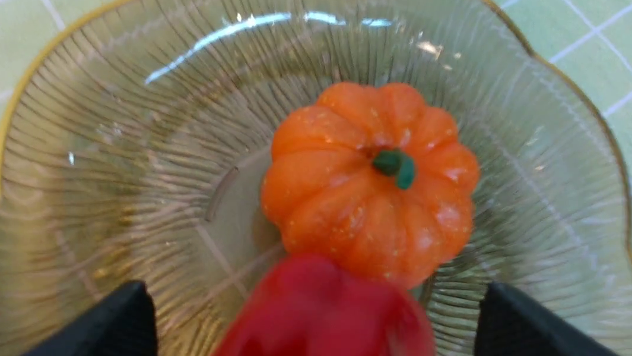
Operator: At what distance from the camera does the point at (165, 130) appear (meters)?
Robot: That's 0.238 meters.
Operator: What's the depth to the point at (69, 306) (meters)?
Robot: I'd estimate 0.205 meters.
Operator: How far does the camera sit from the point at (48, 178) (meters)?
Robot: Somewhere near 0.212 meters.
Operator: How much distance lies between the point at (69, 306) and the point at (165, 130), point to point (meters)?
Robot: roughly 0.083 meters
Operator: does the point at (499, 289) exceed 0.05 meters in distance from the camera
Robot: Yep.
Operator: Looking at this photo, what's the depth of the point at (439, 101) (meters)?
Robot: Roughly 0.278 meters from the viewpoint.
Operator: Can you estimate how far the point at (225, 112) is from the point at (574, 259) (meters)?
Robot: ~0.190 meters
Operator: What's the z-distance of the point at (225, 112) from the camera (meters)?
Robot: Looks like 0.245 meters.
